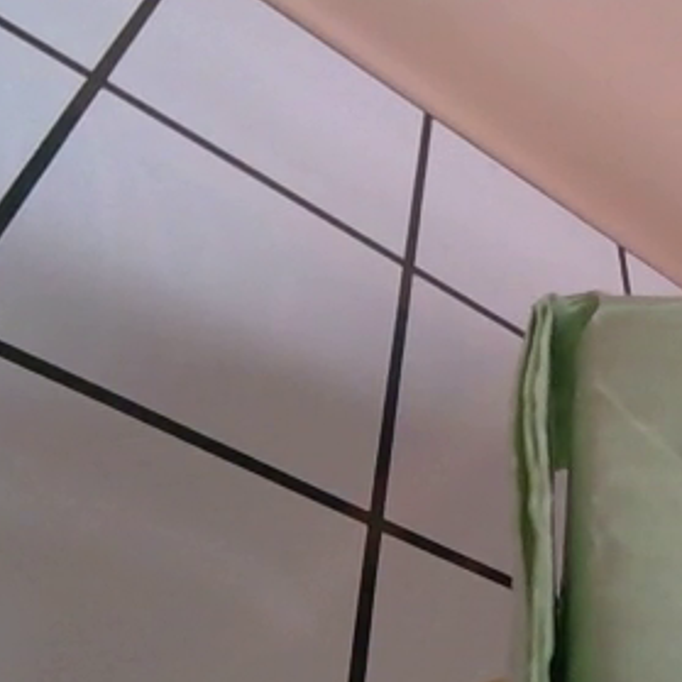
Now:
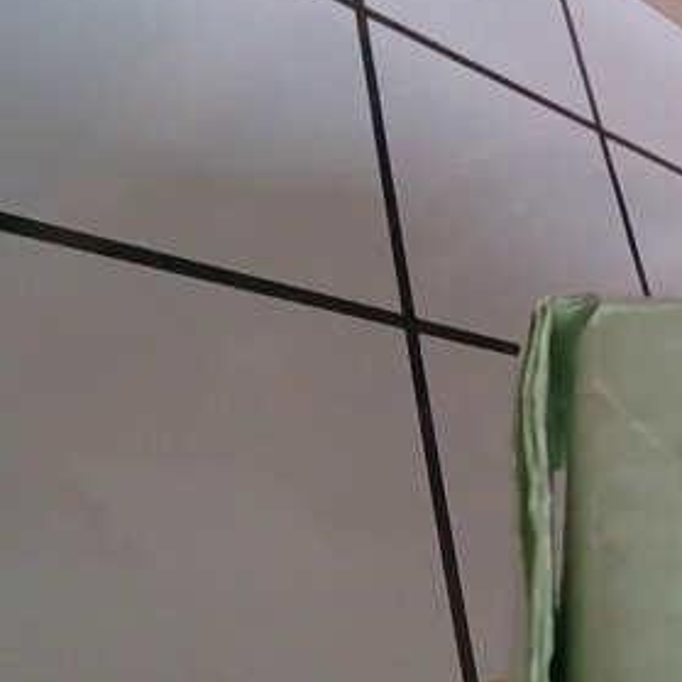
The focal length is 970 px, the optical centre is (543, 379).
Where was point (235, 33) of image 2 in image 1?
hidden
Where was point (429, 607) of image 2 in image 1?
out of view
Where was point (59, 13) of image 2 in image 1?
[458, 401]
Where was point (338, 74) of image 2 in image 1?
hidden
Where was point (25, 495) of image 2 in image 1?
out of view
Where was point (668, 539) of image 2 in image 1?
moved
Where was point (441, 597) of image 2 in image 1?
out of view
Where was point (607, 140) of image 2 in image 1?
out of view
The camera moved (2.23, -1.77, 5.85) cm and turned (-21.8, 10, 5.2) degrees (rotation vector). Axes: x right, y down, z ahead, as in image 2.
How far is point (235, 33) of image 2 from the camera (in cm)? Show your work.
In image 1: hidden, so can't triangulate
Depth by eye ≈ 22.6 cm
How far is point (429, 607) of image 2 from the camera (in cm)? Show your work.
In image 1: out of view, so can't triangulate
Depth by eye ≈ 19.2 cm
